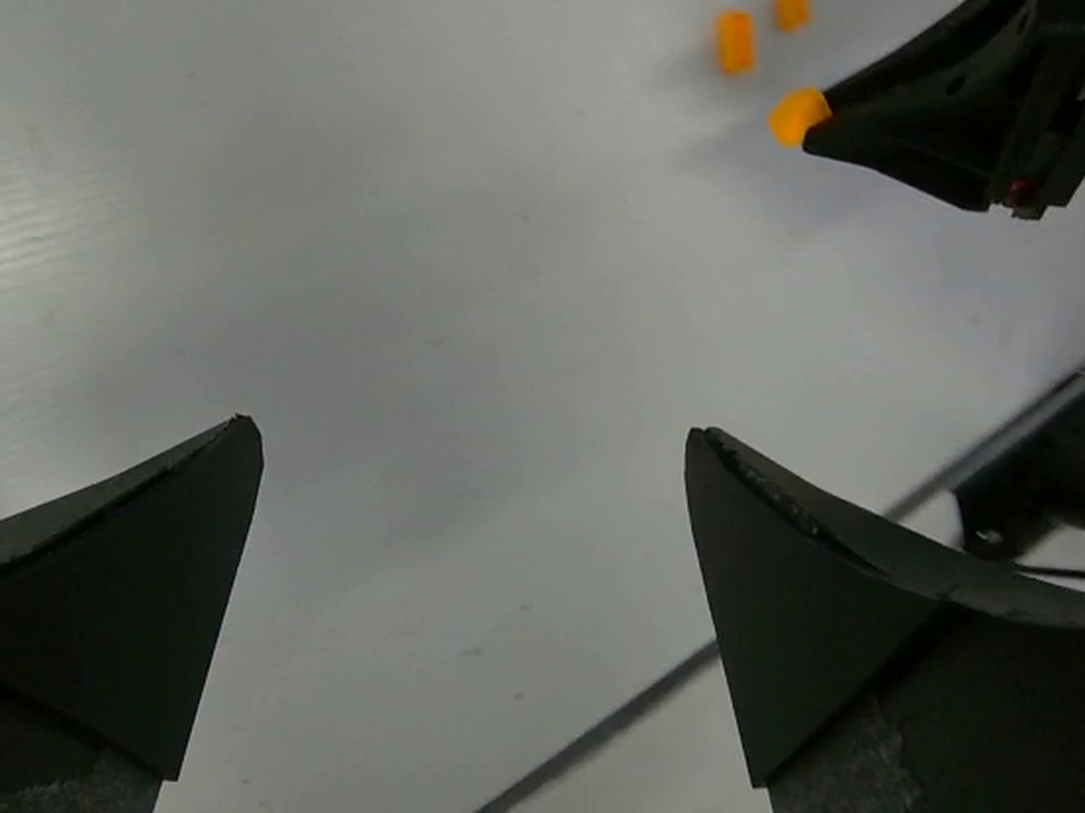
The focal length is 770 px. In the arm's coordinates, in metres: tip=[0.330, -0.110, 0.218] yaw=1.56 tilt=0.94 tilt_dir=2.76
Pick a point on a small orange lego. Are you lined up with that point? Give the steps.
Small orange lego: pixel (792, 10)
Spot straight below the gripper: (281, 371)
Error right in the image ~ 0.292 m
Error up in the image ~ 0.209 m
Image right, in the arm's axes = (cos(yaw), sin(yaw)) = (cos(1.56), sin(1.56)) = (0.011, 1.000)
Image up, in the arm's axes = (-sin(yaw), cos(yaw)) = (-1.000, 0.011)
Move = error right * image right + error up * image up = 0.292 * (0.011, 1.000) + 0.209 * (-1.000, 0.011) = (-0.206, 0.294) m
Goal = tip + move = (0.330, -0.110) + (-0.206, 0.294) = (0.124, 0.184) m
Length of the move = sqrt((-0.206)**2 + 0.294**2) = 0.359 m
Lined up (within 0.02 m)? 0.359 >= 0.02, so no
